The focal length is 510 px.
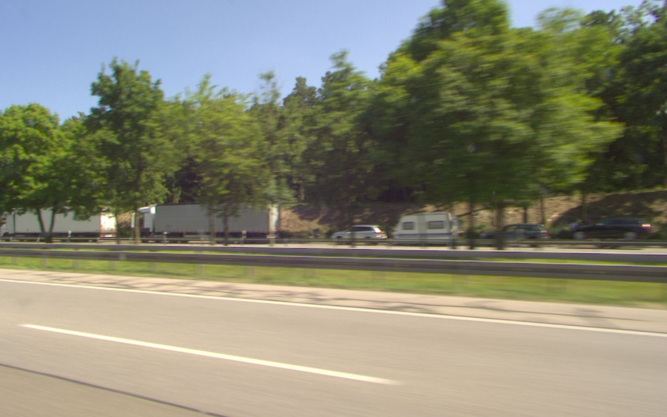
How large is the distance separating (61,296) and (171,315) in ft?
11.9

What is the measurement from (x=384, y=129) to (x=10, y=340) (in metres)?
18.3

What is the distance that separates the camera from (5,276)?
15.4m

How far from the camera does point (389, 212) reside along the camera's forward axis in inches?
2328

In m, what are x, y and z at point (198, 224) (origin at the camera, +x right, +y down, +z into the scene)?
(-13.49, 1.59, 49.98)

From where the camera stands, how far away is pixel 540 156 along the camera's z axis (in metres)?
19.8

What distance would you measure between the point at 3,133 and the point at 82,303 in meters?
29.8

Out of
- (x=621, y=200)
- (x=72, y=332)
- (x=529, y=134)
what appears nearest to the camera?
(x=72, y=332)

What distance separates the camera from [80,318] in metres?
8.00

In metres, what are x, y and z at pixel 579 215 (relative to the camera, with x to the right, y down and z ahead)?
(20.18, 0.62, 44.72)

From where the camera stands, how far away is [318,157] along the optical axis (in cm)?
2518

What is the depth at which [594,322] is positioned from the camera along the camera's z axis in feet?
28.0

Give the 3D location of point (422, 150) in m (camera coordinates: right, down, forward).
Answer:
(3.55, -2.24, 21.51)

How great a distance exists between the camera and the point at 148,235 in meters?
52.4

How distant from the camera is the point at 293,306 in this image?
31.9 ft

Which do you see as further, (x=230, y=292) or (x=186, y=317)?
(x=230, y=292)

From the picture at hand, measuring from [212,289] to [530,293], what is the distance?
7.25 m

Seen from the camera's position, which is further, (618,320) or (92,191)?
(92,191)

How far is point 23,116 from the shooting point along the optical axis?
3399 centimetres

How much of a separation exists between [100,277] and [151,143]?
59.1ft

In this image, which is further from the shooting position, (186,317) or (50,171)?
(50,171)

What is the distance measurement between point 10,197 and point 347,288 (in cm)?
3160

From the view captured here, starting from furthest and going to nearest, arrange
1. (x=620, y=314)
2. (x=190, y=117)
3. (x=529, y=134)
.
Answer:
(x=190, y=117)
(x=529, y=134)
(x=620, y=314)
